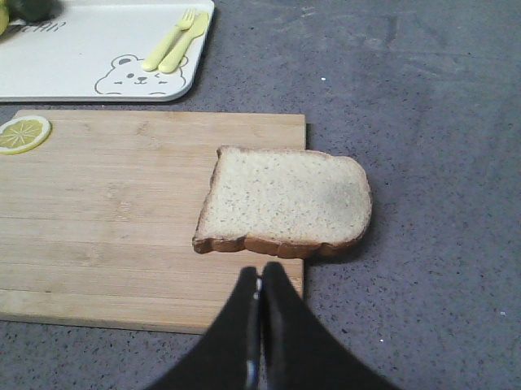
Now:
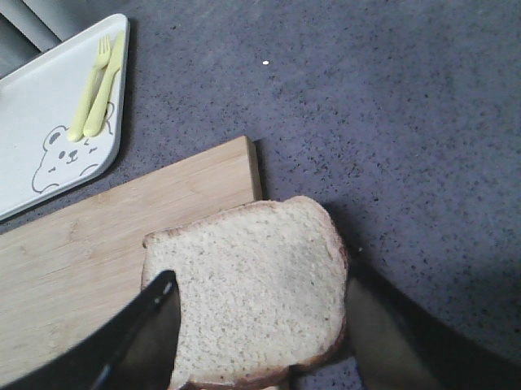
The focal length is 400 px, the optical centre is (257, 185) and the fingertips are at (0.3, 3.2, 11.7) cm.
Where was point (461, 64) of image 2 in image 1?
[458, 129]
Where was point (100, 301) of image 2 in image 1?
[162, 179]
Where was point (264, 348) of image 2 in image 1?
[305, 230]
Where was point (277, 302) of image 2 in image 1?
[319, 209]
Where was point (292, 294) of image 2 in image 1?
[331, 207]
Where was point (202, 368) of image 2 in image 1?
[257, 230]
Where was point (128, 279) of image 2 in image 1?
[190, 172]
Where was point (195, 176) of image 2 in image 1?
[259, 126]
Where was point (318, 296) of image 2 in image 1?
[349, 212]
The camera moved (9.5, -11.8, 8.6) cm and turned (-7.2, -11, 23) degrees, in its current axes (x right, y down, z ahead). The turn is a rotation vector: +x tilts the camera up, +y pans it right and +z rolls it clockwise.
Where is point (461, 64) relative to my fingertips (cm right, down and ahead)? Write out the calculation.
In image 1: (458, 129)
Lens distortion: small
Without the rotation = (458, 129) rotated by (7.2, 11, -23) degrees = (518, -37)
Disparity in y = -37 - 64 = -101 px
Pixels from centre = -37 - 185 = -222 px
Depth = (focal length × move down - pixels from centre × move ahead) / disparity = (400 × (-11.8) - (-222) × 8.6) / (-101) = (-4720 - (-1909.2)) / (-101) = -2810.8 / (-101) = 27.8 cm
Right of the camera ≈ 14.0 cm
Down from the camera ≈ -8.3 cm
Offset = (right, down, depth) - fingertips = (14.0, -8.3, 27.8) - (0.3, 3.2, 11.7) = (13.7, -11.5, 16.1) cm
If I closed now, would that point be between the fingertips? no
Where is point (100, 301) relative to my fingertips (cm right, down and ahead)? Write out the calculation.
In image 1: (162, 179)
Lens distortion: small
Without the rotation = (162, 179) rotated by (7.2, 11, -23) degrees = (234, 152)
Disparity in y = 152 - 301 = -149 px
Pixels from centre = 152 - 185 = -33 px
Depth = (focal length × move down - pixels from centre × move ahead) / disparity = (400 × (-11.8) - (-33) × 8.6) / (-149) = (-4720 - (-283.8)) / (-149) = -4436.2 / (-149) = 29.8 cm
Right of the camera = (x - centre x) × depth / focal length = (100 - 257) × 29.8 / 400 = -11.7 cm
Down from the camera = (y - centre y) × depth / focal length = (301 - 185) × 29.8 / 400 = 8.6 cm
Offset = (right, down, depth) - fingertips = (-11.7, 8.6, 29.8) - (0.3, 3.2, 11.7) = (-12.0, 5.4, 18.1) cm
If I closed now, would that point be between the fingertips? no
